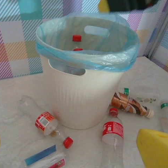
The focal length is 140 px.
Operator: Operator question: is the bin located at column 79, row 101 to the gripper's left in this view?
Robot: no
Operator: How much reach is still needed along the approach axis to get level with the bin located at column 79, row 101? Roughly is fine.
Robot: 239mm
